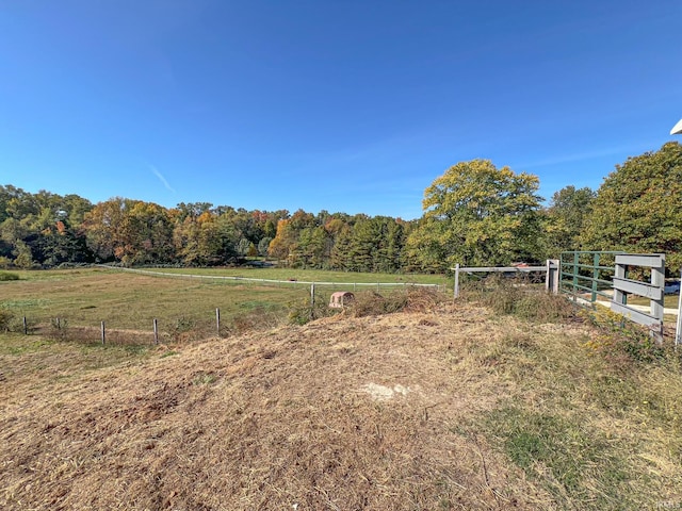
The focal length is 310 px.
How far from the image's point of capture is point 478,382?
3557 mm

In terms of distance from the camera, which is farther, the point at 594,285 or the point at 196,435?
the point at 594,285

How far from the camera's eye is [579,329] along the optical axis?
5.09 meters

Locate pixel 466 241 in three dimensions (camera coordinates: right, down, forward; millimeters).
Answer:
(6629, -762, 16406)

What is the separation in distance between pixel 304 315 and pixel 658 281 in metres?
7.24

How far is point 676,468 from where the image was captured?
210cm

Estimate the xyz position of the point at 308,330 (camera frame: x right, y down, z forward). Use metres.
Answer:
(-0.69, 1.60, 6.61)

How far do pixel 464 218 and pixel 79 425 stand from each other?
17.1 meters

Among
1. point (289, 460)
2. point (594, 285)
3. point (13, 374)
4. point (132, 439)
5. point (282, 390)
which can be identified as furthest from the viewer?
point (13, 374)

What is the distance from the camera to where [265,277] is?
4591 cm

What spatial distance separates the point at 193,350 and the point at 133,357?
329 centimetres

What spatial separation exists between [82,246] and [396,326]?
81569 millimetres

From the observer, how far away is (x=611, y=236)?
1672 centimetres

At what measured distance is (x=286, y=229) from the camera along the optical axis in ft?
224

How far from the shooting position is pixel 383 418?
9.64 feet

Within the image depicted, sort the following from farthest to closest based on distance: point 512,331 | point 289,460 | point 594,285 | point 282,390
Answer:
1. point 594,285
2. point 512,331
3. point 282,390
4. point 289,460

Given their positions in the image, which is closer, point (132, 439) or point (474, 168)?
point (132, 439)

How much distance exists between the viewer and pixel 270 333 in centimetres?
689

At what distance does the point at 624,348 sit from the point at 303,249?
197 feet

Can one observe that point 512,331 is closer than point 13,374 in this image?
Yes

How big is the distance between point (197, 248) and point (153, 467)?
6779 centimetres

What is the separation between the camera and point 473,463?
7.62 feet

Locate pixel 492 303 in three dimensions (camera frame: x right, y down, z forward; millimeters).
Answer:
(3417, 1091, 6973)
